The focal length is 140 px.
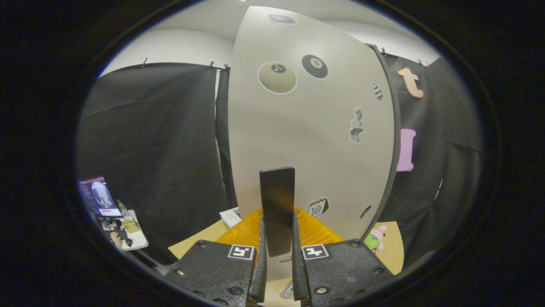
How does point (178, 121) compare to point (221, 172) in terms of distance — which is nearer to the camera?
point (178, 121)

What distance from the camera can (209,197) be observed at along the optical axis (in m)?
1.138

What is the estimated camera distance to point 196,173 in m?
1.039

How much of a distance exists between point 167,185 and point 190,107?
758 mm

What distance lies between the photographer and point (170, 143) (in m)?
0.867

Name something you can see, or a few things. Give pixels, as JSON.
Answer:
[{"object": "cluttered small white table", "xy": [133, 236]}, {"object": "lit screen", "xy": [100, 196]}, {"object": "cream ball", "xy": [277, 77]}, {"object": "black eight-ball", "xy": [315, 66]}, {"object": "black door handle", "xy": [277, 209]}, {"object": "shoe cabinet door", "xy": [307, 127]}]

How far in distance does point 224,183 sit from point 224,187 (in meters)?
0.048

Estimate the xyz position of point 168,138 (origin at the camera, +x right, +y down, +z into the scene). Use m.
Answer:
(-0.846, -0.187, 0.848)

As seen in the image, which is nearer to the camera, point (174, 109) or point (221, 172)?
point (174, 109)

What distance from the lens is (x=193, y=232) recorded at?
40.48 inches

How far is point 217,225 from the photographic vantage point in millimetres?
793

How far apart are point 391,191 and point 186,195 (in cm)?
160.3

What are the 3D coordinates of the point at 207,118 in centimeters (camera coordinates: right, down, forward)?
(-59.7, -40.2, 105.1)

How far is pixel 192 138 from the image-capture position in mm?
988

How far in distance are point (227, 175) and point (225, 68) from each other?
121.6cm

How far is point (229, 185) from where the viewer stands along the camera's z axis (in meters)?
1.229

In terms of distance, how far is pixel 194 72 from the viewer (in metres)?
0.843
